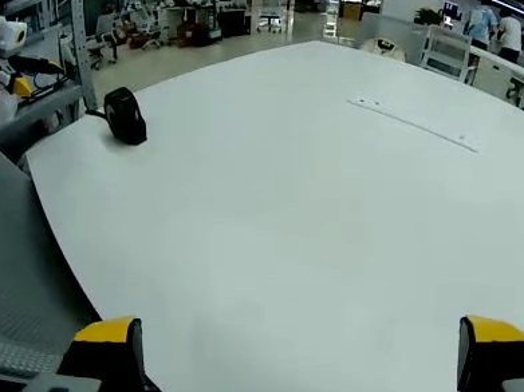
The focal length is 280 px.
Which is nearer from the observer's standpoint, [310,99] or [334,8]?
[310,99]

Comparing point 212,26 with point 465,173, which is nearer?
point 465,173

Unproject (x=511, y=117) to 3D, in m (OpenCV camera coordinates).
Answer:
(0.788, -0.256, 0.620)

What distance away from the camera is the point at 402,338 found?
0.672 feet

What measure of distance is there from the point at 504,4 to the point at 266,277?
6.966 meters

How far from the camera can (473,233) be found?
287mm

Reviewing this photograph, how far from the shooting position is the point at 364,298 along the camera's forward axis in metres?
0.240

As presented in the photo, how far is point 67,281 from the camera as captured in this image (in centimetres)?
26.1

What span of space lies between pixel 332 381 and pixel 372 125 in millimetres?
450

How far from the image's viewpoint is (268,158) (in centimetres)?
41.0

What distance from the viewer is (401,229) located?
301mm

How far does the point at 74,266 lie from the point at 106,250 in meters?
0.046

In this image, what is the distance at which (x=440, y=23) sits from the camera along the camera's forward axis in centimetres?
252.0

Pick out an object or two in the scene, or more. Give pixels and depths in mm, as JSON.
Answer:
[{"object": "tape measure", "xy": [126, 117], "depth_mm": 412}]

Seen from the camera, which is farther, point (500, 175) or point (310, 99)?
point (310, 99)

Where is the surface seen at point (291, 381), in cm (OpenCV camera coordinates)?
(1.8, 14.6, 18.6)

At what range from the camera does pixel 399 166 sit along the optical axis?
39.6cm

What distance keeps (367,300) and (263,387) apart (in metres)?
0.124
